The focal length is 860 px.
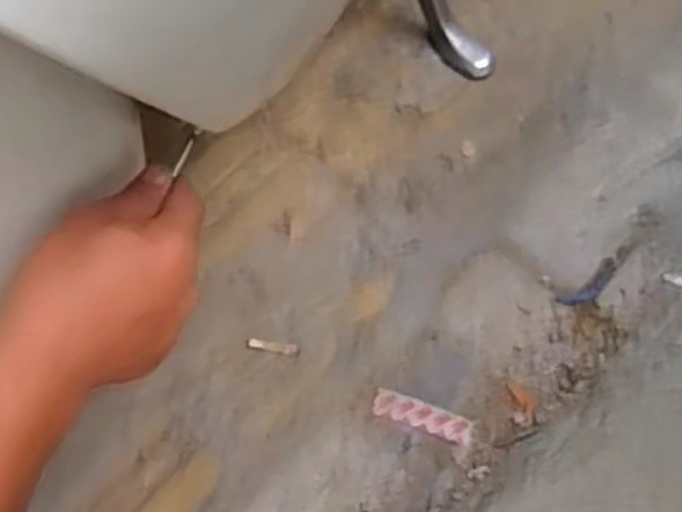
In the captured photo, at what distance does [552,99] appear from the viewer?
84.3 centimetres

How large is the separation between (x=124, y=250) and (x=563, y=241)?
49.2cm

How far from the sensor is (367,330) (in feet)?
2.32

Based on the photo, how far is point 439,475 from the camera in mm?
660

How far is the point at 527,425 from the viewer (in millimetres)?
691

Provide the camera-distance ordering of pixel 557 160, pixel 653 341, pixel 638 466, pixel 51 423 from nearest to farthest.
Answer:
pixel 51 423
pixel 638 466
pixel 653 341
pixel 557 160

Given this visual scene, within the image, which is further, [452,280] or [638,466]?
[452,280]

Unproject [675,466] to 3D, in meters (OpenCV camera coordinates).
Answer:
(0.239, 0.154, 0.649)

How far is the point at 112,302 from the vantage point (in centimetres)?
36.2

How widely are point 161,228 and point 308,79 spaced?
1.500 feet

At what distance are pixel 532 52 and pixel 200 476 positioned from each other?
51.0 centimetres

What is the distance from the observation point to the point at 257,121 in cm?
79.0

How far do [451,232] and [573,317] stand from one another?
4.85 inches

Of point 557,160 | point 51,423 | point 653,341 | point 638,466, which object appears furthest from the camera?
point 557,160

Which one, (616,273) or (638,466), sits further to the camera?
(616,273)

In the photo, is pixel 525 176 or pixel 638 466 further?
pixel 525 176

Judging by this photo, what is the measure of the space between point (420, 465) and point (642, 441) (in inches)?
6.37

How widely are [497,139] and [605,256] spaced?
14.0 centimetres

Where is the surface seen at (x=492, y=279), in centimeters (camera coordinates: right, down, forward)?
(12.4, 2.2, 74.8)

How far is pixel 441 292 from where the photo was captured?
0.74 meters

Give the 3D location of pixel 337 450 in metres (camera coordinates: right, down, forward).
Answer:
(-0.004, 0.151, 0.660)

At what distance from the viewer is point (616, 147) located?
2.725 feet

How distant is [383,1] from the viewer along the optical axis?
877 millimetres
